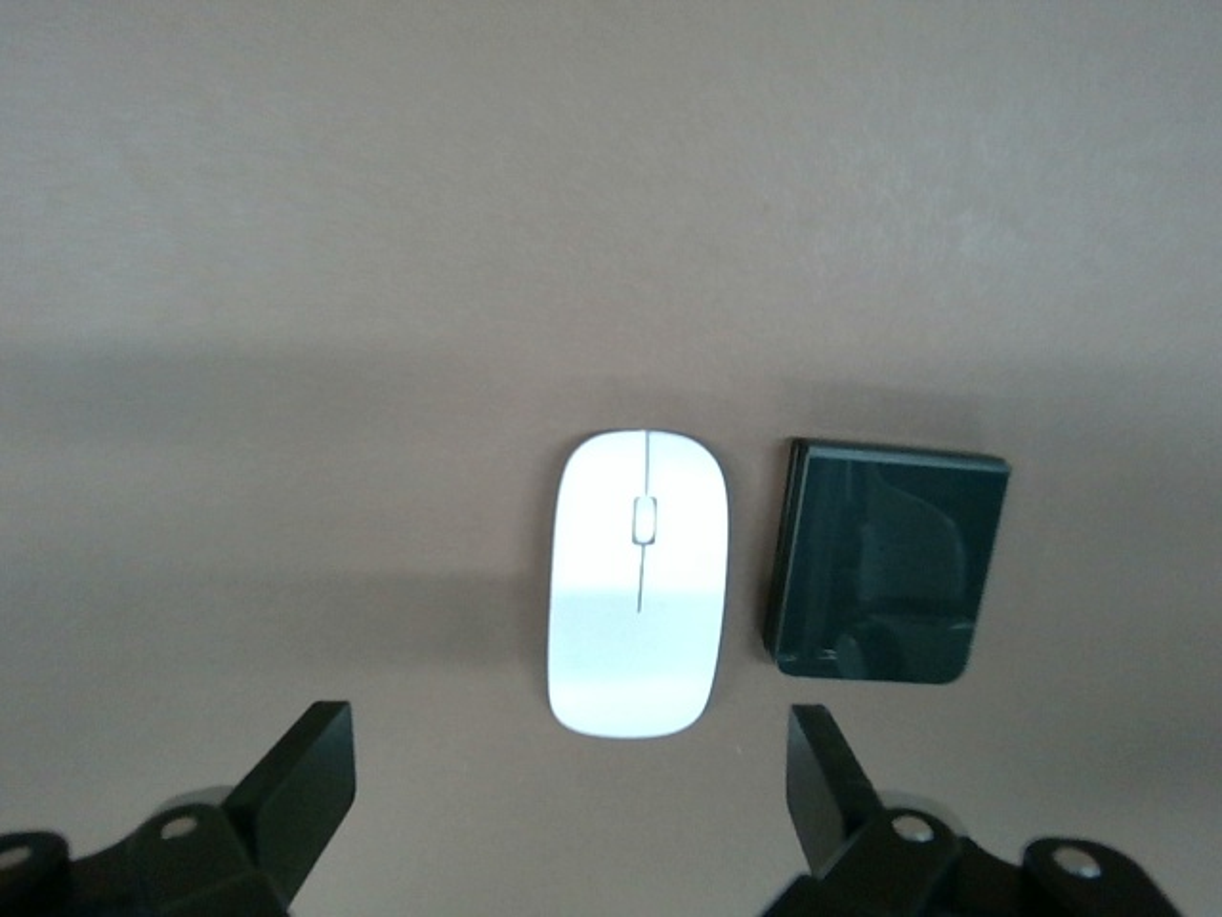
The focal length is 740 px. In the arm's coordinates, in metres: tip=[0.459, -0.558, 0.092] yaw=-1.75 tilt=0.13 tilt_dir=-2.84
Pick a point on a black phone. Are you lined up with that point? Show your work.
Black phone: pixel (892, 562)
Where the gripper would land: (570, 612)
Offset right in the picture ≈ 0.109 m
Offset up in the picture ≈ 0.009 m
Picture right, in the arm's axes = (cos(yaw), sin(yaw)) = (cos(-1.75), sin(-1.75)) = (-0.178, -0.984)
Picture up, in the arm's axes = (-sin(yaw), cos(yaw)) = (0.984, -0.178)
Move = offset right × picture right + offset up × picture up = 0.109 × (-0.178, -0.984) + 0.009 × (0.984, -0.178) = (-0.011, -0.109) m
Target = tip + move = (0.459, -0.558) + (-0.011, -0.109) = (0.448, -0.667) m
Length of the move = √((-0.011)² + (-0.109)²) = 0.110 m
Lined up (within 0.02 m)? 0.110 ≥ 0.02, so no
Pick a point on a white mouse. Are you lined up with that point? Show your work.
White mouse: pixel (636, 583)
Where the gripper would land: (570, 612)
Offset right in the picture ≈ 0.022 m
Offset up in the picture ≈ 0.010 m
Picture right, in the arm's axes = (cos(yaw), sin(yaw)) = (cos(-1.75), sin(-1.75)) = (-0.178, -0.984)
Picture up, in the arm's axes = (-sin(yaw), cos(yaw)) = (0.984, -0.178)
Move = offset right × picture right + offset up × picture up = 0.022 × (-0.178, -0.984) + 0.010 × (0.984, -0.178) = (0.006, -0.023) m
Target = tip + move = (0.459, -0.558) + (0.006, -0.023) = (0.465, -0.581) m
Length of the move = √(0.006² + (-0.023)²) = 0.024 m
Lined up (within 0.02 m)? 0.024 ≥ 0.02, so no
